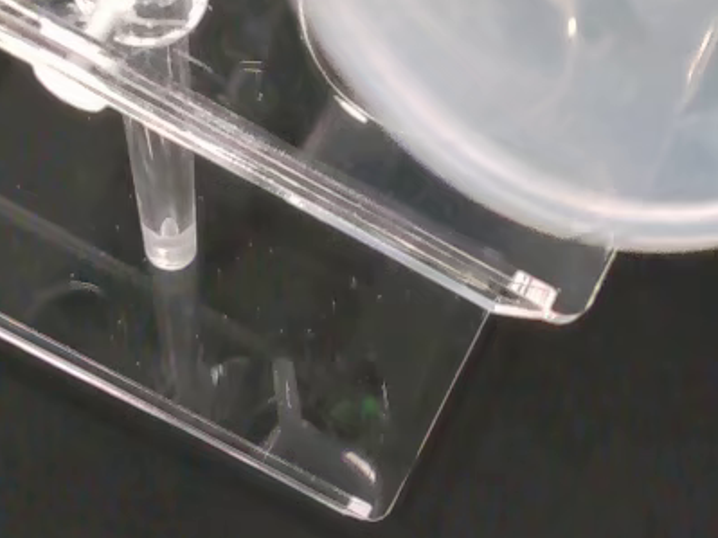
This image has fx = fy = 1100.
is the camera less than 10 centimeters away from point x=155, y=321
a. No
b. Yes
a
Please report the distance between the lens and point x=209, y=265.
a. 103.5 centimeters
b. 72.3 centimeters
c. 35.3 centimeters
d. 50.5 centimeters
c
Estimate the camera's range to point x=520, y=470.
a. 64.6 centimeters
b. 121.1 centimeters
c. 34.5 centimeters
c
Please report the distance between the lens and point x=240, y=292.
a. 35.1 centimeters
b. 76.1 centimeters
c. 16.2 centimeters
a
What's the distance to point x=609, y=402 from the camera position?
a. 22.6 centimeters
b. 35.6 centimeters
b
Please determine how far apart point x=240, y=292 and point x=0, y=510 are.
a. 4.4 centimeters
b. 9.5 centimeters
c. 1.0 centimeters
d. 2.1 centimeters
b
